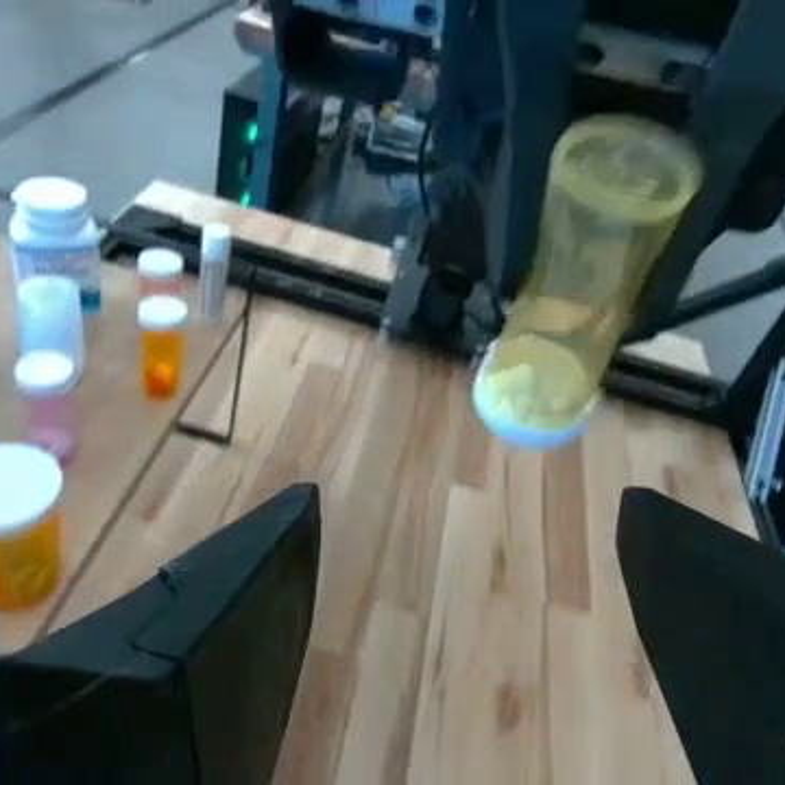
Given that the small pink bottle at (44, 371) won't move, must the yellowish bottle at (624, 166) go left or right to reach it? left
To put the yellowish bottle at (624, 166) where the white cap at (5, 480) is, should it go right or left in the photo? left
Tell me whether the white cap at (5, 480) has to head closer to the camera or farther from the camera to reach the yellowish bottle at (624, 166). closer
If the robot picked up the small pink bottle at (44, 371), which way would it have to carry it in the image to reach the yellowish bottle at (624, 166), down or up? up
In comparison to the yellowish bottle at (624, 166), how is the small pink bottle at (44, 371) placed relative to the camera: closer or farther? farther
